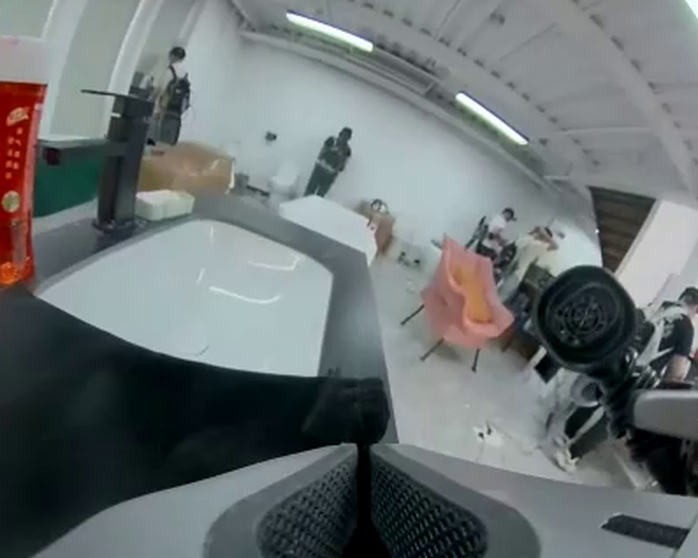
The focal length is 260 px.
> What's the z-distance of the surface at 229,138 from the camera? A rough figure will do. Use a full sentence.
The distance between the lens and the surface at 229,138 is 4.2 m.
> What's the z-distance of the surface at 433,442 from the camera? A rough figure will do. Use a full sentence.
The distance between the lens and the surface at 433,442 is 1.2 m.
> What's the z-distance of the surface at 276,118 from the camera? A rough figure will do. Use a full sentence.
The distance between the lens and the surface at 276,118 is 4.1 m.
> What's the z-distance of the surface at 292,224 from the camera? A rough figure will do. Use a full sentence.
The distance between the lens and the surface at 292,224 is 0.7 m.
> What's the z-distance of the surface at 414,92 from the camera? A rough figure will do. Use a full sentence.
The distance between the lens and the surface at 414,92 is 3.7 m.
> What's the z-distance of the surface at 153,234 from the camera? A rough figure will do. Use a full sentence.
The distance between the lens and the surface at 153,234 is 0.4 m.
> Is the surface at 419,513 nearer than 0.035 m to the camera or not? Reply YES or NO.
NO
